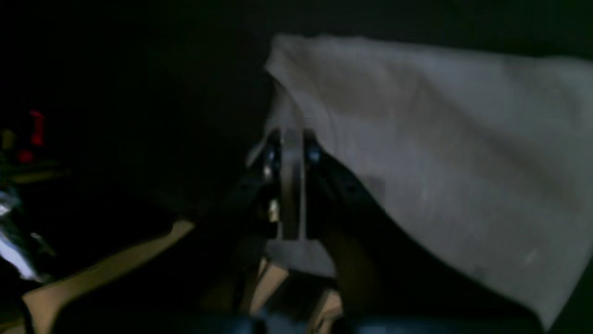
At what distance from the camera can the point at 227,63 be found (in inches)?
9.49

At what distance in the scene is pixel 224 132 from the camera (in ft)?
0.827

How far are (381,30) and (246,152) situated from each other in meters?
0.154

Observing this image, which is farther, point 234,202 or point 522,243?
point 522,243

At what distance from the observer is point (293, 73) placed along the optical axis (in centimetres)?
21.8

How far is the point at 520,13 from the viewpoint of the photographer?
16.2cm

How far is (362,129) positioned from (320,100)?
4.3 cm

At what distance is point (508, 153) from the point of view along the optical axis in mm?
170

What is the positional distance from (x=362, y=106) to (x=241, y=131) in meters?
0.116

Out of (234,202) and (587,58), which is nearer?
(234,202)

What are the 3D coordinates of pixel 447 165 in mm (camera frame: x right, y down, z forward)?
(109, -1, 184)

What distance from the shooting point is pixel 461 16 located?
0.172 metres

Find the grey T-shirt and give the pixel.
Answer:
(416, 138)

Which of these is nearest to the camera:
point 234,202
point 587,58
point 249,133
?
point 234,202

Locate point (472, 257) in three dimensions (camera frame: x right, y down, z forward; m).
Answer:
(0.129, 0.067, 0.186)

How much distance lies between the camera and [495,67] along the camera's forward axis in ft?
0.549

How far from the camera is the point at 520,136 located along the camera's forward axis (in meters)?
0.167
